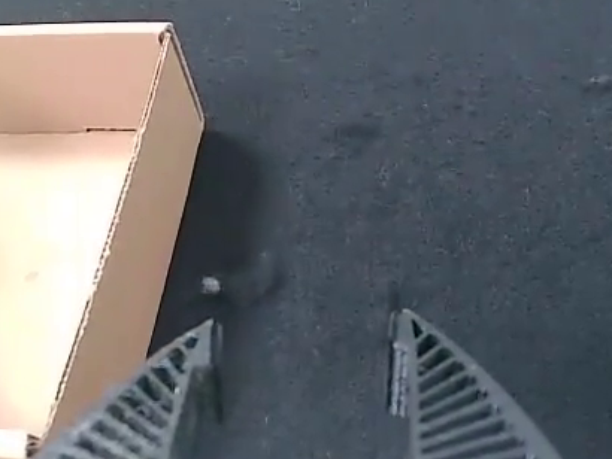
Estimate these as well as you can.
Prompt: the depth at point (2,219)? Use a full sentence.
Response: From the lens, point (2,219) is about 28.8 cm away.

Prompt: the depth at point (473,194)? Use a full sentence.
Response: From the lens, point (473,194) is about 26.6 cm away.

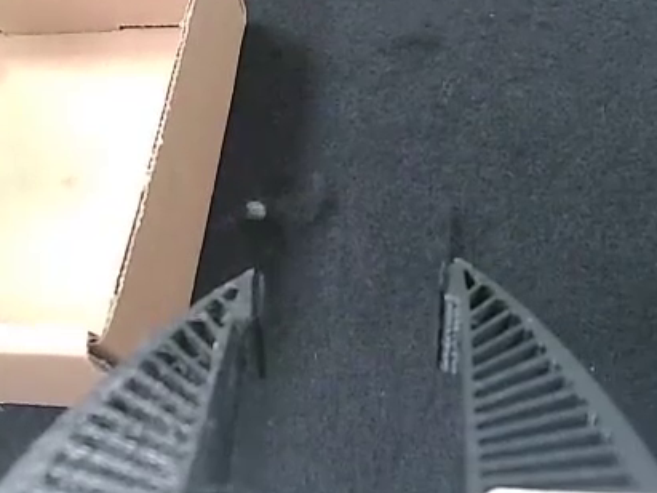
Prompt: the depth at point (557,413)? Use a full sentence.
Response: From the lens, point (557,413) is about 9.8 cm away.

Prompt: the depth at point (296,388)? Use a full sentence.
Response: From the lens, point (296,388) is about 22.4 cm away.

